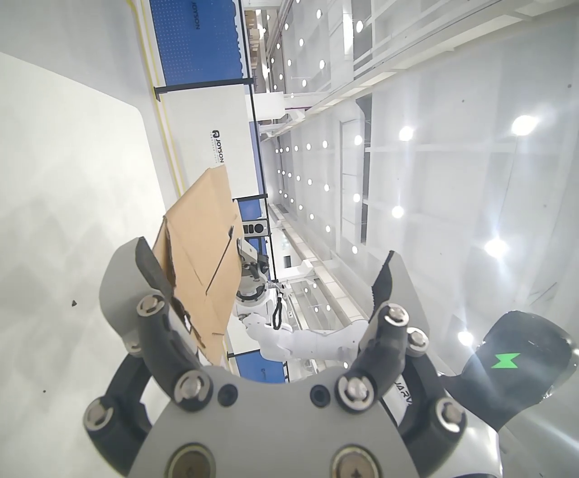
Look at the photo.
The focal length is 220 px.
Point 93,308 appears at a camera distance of 0.29 m.
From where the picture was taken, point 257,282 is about 0.36 m away.
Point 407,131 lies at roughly 4.32 m from the camera.
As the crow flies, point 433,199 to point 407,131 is 1.50 m.
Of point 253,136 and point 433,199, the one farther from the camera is point 433,199.
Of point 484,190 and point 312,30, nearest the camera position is point 484,190.
